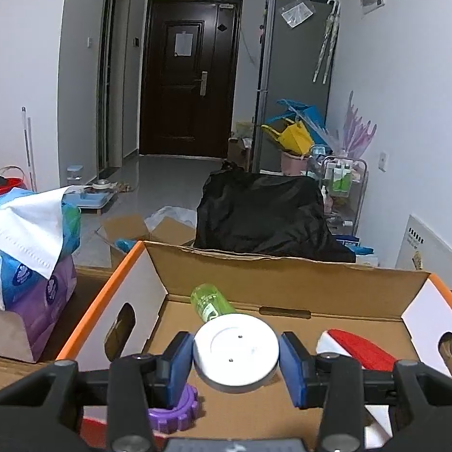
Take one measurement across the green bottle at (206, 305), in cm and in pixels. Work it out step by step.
True size ≈ 3.1 cm
Edge pixels: (197, 313), (222, 295)
Size in pixels = √((222 − 197)² + (313 − 295)²) = 31 px
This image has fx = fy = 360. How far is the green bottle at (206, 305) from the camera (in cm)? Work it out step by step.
Distance = focal length × true size ÷ size in pixels = 360 × 3.1 ÷ 31 = 36.0 cm
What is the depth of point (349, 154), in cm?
203.8
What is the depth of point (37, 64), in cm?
194.1
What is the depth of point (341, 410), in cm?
7.3
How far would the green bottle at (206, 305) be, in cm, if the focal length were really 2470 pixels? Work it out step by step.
Distance = focal length × true size ÷ size in pixels = 2470 × 3.1 ÷ 31 = 247.0 cm
